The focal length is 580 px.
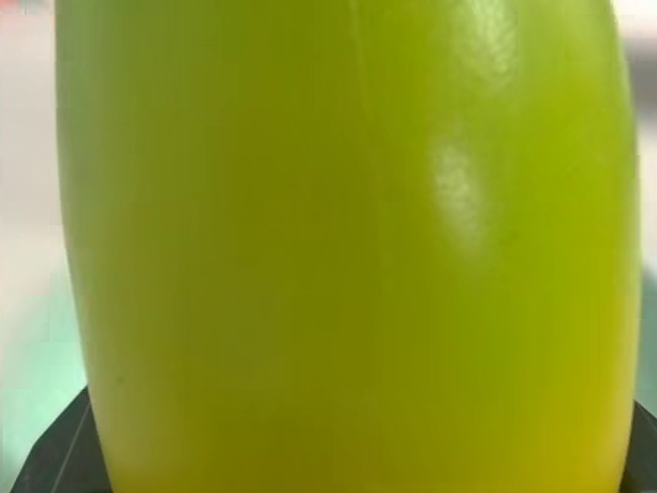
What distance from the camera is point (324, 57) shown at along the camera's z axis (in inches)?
2.08

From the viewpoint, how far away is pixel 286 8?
0.052 metres

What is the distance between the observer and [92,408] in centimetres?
6.4

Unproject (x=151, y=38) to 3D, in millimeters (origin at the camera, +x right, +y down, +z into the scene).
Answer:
(-17, -20, 55)

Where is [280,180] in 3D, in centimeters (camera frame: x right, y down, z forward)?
(-0.5, -0.6, 5.4)

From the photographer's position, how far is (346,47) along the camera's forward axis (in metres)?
0.053

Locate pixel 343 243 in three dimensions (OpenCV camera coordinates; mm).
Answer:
(1, 0, 55)

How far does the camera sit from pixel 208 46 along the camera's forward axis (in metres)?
0.053

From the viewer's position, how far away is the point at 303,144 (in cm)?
5.4

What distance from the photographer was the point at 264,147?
5.4 centimetres

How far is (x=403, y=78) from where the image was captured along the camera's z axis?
54mm

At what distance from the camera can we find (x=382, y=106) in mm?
54
